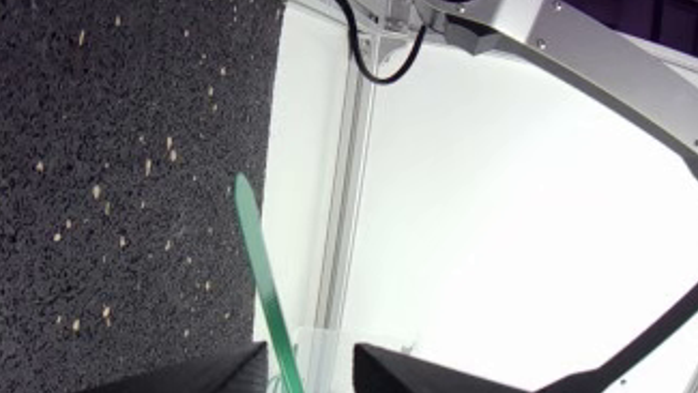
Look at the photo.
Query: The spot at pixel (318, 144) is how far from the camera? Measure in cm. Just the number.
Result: 61
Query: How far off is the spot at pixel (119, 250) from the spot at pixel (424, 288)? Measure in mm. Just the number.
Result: 653
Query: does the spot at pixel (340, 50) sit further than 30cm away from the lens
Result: Yes.
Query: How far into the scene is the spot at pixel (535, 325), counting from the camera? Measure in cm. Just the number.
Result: 78
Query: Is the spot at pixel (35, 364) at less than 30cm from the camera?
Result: Yes.
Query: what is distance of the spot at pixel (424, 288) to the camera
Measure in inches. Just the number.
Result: 31
